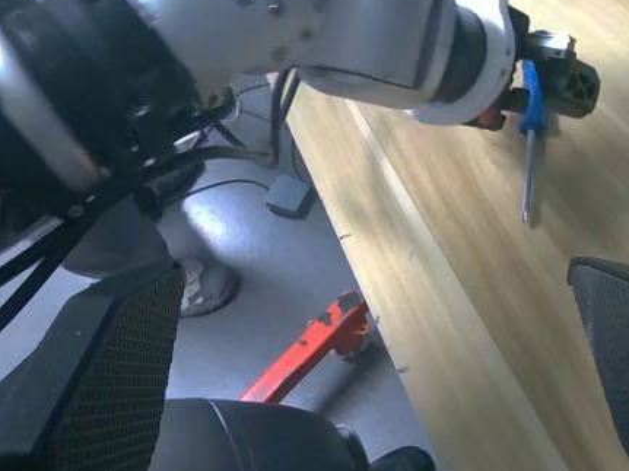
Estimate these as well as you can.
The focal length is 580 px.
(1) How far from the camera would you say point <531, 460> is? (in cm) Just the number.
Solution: 24.5
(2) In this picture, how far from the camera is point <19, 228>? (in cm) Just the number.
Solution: 18.1
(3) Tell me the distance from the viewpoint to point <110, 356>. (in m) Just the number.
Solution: 0.071
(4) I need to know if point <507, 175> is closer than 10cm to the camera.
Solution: no
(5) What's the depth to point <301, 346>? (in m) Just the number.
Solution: 0.839
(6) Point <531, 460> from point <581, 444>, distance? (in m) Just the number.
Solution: 0.022
